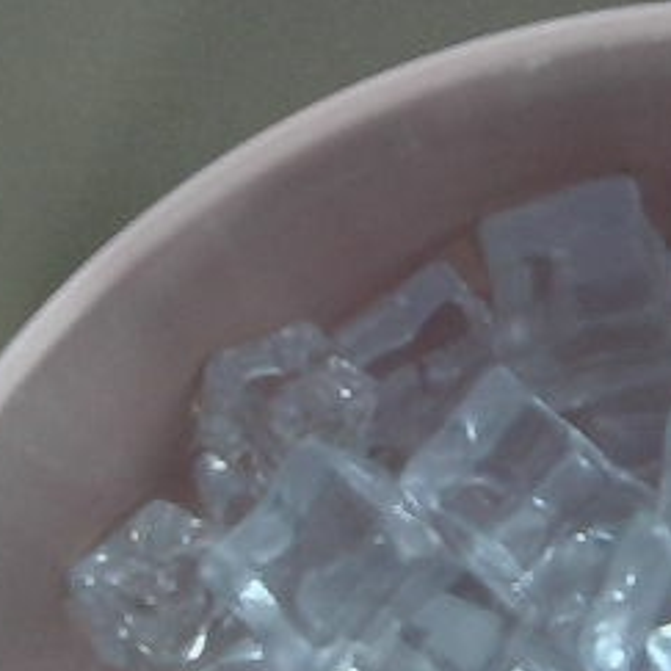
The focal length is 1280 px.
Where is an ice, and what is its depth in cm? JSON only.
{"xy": [586, 280], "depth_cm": 17.6}
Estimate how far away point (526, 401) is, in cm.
17.4
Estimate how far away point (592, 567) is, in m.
0.173
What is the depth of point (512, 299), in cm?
17.8
